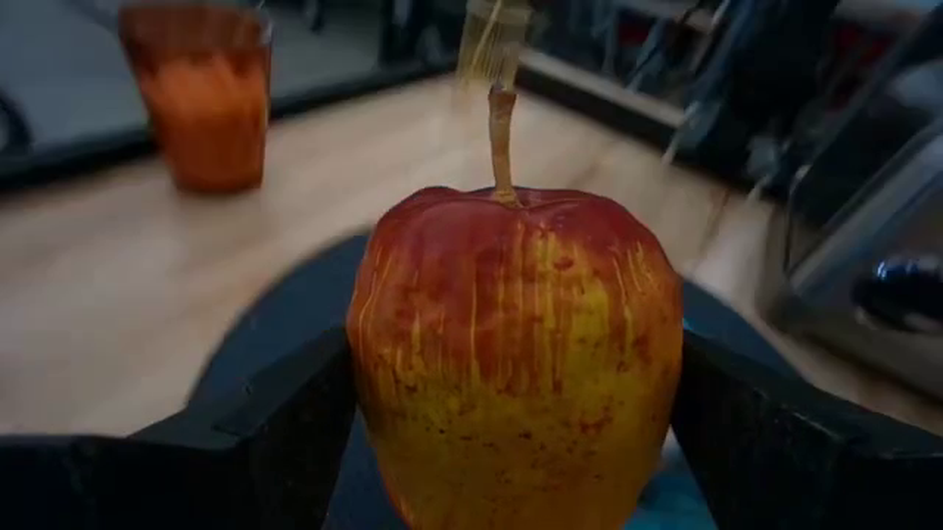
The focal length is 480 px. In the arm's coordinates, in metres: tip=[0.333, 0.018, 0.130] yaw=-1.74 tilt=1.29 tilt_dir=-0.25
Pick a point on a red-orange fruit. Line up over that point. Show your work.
Red-orange fruit: pixel (516, 354)
Going straight down, the gripper lands at: (518, 352)
Gap right in the picture ~ -0.008 m
Gap up in the picture ~ -0.023 m
Picture right, in the arm's axes = (cos(yaw), sin(yaw)) = (cos(-1.74), sin(-1.74)) = (-0.168, -0.986)
Picture up, in the arm's axes = (-sin(yaw), cos(yaw)) = (0.986, -0.168)
Move = gap right * picture right + gap up * picture up = -0.008 * (-0.168, -0.986) + (-0.023) * (0.986, -0.168) = (-0.021, 0.012) m
New position = tip + move = (0.333, 0.018) + (-0.021, 0.012) = (0.312, 0.030) m
Distance to move = sqrt((-0.021)**2 + 0.012**2) = 0.024 m
Lined up already (within 0.02 m)? 0.024 >= 0.02, so no
